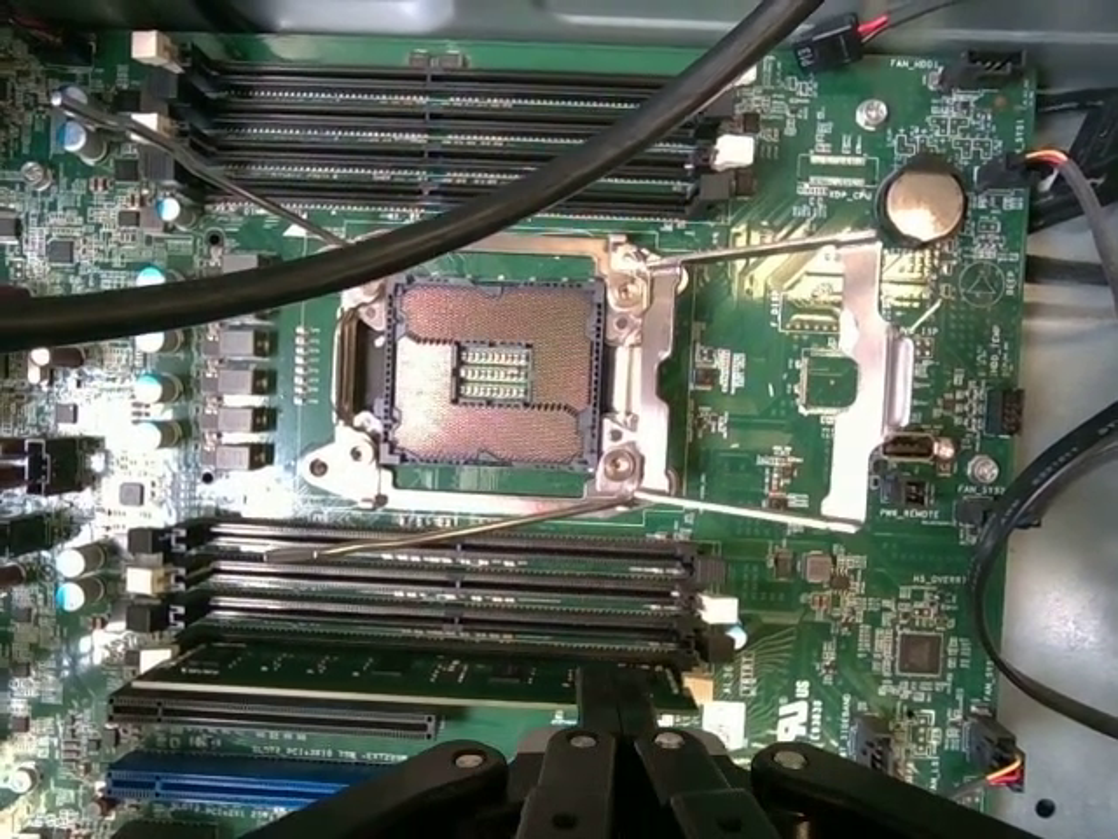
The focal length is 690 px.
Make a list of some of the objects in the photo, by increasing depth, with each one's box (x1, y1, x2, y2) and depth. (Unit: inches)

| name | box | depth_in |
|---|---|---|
| black cable | [970, 402, 1118, 739] | 5.0 |
| black cable | [1029, 152, 1118, 313] | 6.4 |
| black cable connector | [791, 14, 865, 73] | 6.8 |
| black cable connector | [975, 152, 1038, 192] | 6.9 |
| black cable | [942, 776, 987, 804] | 6.9 |
| black cable connector | [963, 715, 1020, 774] | 7.1 |
| black cable | [51, 91, 349, 246] | 7.2 |
| green motherboard | [0, 33, 1034, 839] | 7.5 |
| black cable | [1036, 87, 1118, 115] | 7.5 |
| black cable | [1025, 255, 1108, 287] | 7.6 |

